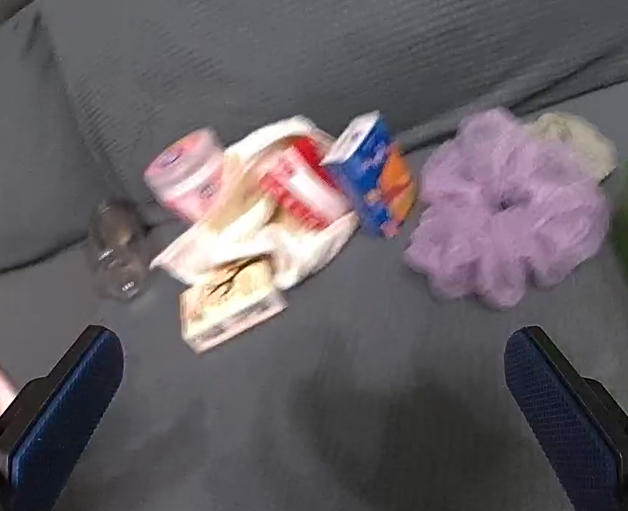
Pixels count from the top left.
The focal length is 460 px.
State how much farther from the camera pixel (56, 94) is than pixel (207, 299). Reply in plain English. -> That's about 5.1 inches.
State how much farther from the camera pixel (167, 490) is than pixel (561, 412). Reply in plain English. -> That's about 6.5 inches.
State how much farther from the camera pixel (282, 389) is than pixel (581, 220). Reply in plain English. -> That's about 2.6 inches.
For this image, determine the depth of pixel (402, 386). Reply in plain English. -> Depth: 9.1 inches.
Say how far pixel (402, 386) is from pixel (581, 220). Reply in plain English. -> That's roughly 4.9 inches.
